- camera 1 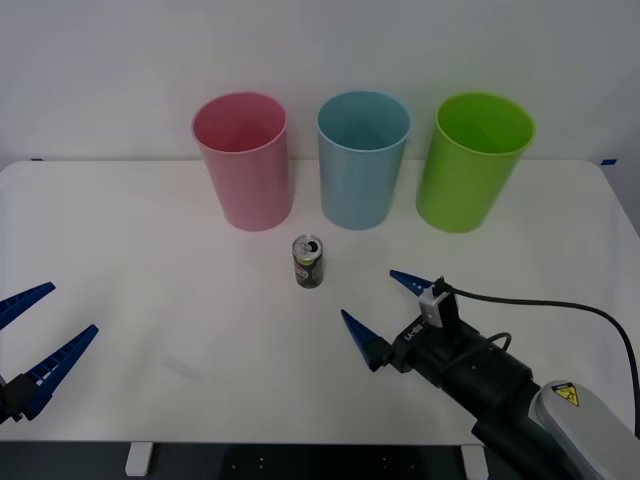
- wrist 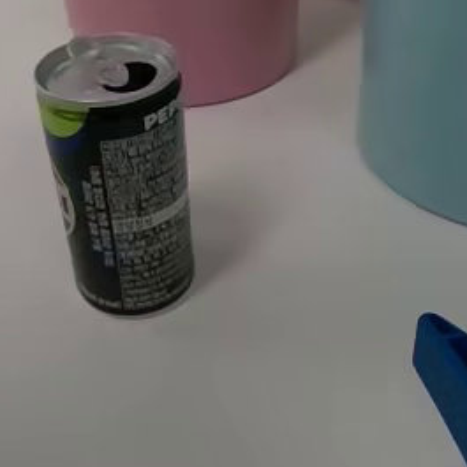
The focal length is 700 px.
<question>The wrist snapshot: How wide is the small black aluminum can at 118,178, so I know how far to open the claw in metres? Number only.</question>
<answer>0.05</answer>
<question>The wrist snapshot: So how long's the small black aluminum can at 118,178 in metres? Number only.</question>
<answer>0.11</answer>
